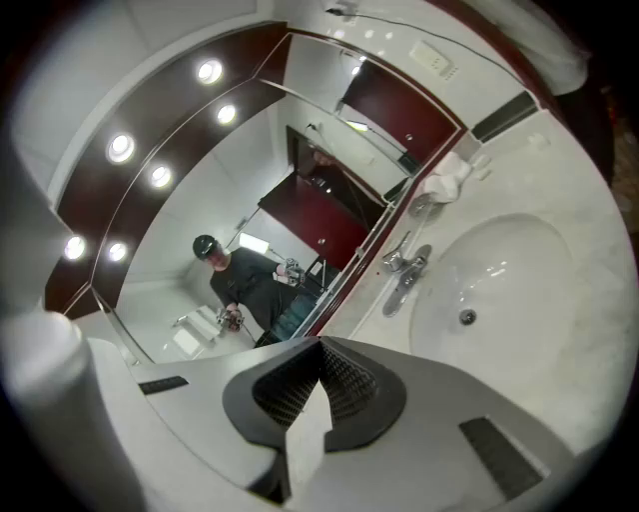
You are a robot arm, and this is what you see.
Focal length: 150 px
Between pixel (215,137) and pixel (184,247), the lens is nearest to pixel (215,137).
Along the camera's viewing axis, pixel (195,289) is 1.60 m out.
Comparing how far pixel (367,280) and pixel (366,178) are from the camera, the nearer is pixel (367,280).
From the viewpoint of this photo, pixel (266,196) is 1.64 m away.
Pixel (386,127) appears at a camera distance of 0.53 m.
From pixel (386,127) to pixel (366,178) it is 0.64 m.
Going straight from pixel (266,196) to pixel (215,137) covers 0.99 m.
